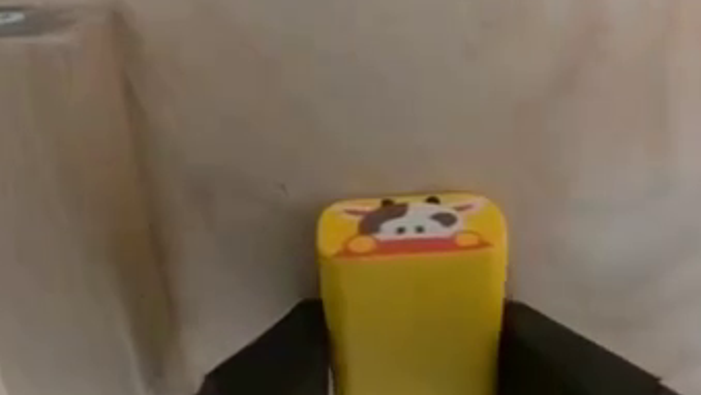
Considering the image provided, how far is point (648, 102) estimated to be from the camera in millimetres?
89

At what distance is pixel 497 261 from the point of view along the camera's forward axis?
8.5 cm

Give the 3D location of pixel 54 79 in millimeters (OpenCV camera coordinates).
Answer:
(-39, -15, 87)

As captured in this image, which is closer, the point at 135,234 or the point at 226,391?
the point at 226,391

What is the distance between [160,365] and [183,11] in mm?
59

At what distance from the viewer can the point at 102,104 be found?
0.293 ft

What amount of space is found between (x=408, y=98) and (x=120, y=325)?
59 millimetres

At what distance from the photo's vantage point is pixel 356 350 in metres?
0.090

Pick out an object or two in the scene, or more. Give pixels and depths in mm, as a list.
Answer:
- tan block [17,207]: 97 mm
- yellow block [408,311]: 87 mm

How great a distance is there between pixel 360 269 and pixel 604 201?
38 mm

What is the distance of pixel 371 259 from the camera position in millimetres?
83

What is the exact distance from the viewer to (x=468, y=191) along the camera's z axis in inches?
3.75

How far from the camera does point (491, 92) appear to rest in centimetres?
8.8

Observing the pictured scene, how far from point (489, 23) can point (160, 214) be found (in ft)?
0.174

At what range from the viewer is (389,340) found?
89 mm

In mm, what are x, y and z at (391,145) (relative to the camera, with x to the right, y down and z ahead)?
(6, -7, 92)

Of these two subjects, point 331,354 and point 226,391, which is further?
point 331,354
